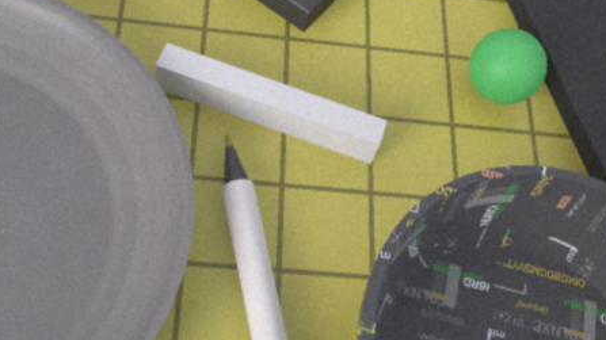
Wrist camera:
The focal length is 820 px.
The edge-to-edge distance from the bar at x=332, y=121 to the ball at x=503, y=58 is 5cm.
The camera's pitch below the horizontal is 61 degrees.
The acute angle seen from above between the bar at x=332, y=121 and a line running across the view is 18 degrees.
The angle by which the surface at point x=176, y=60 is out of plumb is 90 degrees.
